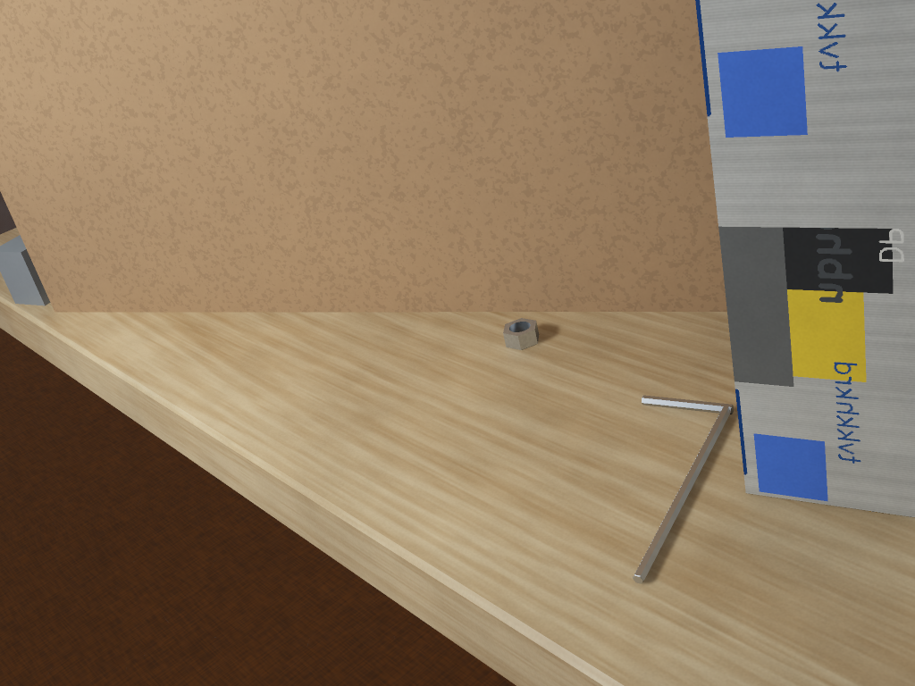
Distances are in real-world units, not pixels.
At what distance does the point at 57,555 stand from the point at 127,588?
0.721ft

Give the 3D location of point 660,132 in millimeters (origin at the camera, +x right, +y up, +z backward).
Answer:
(73, 76, -374)

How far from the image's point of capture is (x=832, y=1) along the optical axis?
0.22 m

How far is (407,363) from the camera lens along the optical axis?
420mm

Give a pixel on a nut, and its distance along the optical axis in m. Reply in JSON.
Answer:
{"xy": [521, 334], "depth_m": 0.406}

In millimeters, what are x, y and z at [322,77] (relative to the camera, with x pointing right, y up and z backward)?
(-54, 107, -416)

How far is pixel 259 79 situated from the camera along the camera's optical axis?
42.7 cm

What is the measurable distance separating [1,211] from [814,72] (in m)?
3.20

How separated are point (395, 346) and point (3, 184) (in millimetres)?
232

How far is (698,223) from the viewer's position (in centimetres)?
38.7

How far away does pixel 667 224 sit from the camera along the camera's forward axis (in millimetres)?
392

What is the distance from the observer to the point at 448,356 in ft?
1.37

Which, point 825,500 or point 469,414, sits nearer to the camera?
point 825,500

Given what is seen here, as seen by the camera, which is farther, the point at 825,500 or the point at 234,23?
the point at 234,23

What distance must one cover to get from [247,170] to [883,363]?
28.9 centimetres

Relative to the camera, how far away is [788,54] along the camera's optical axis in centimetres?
23.4

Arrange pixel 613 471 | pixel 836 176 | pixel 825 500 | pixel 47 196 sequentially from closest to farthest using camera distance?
1. pixel 836 176
2. pixel 825 500
3. pixel 613 471
4. pixel 47 196

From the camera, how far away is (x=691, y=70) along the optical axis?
358 mm
